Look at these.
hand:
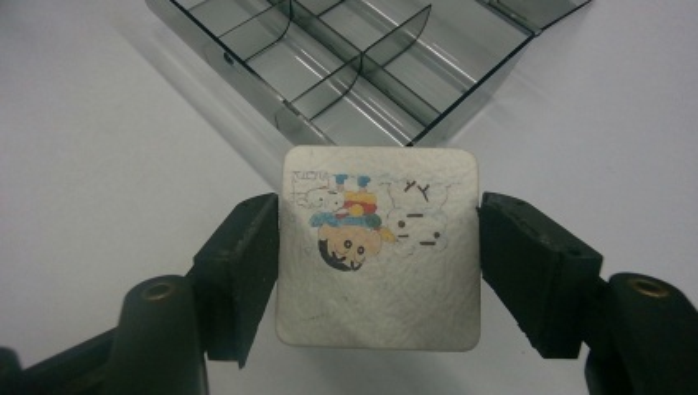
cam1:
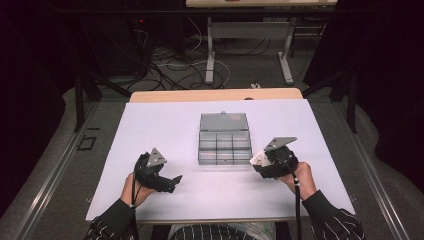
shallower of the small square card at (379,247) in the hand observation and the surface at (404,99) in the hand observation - the small square card at (379,247) in the hand observation
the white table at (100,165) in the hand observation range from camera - 185 mm
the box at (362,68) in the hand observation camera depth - 210 mm
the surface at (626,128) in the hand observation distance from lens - 215 mm
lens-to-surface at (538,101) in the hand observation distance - 220 mm
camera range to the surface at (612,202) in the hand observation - 194 mm
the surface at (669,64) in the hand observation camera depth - 238 mm
